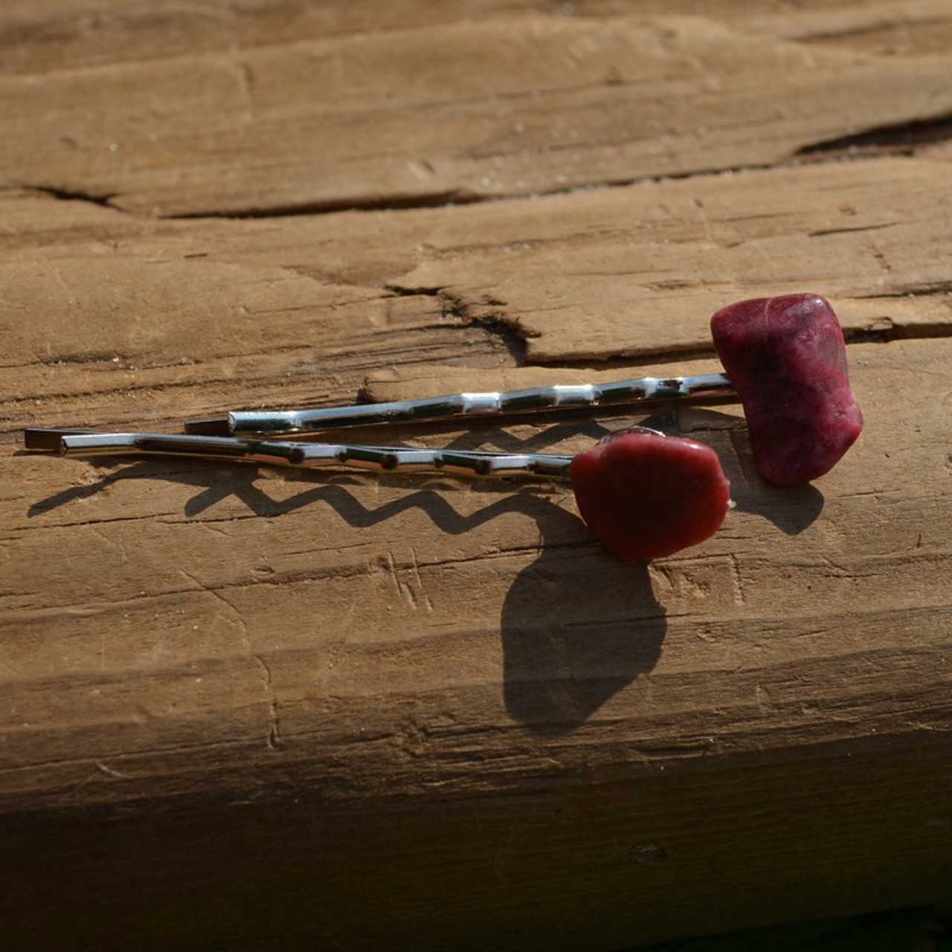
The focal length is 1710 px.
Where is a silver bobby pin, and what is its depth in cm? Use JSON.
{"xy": [470, 404], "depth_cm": 14.2}
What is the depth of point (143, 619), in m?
0.132
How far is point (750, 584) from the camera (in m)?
0.135
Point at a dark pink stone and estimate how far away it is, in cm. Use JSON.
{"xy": [789, 384], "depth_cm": 13.9}
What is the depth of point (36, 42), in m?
0.186
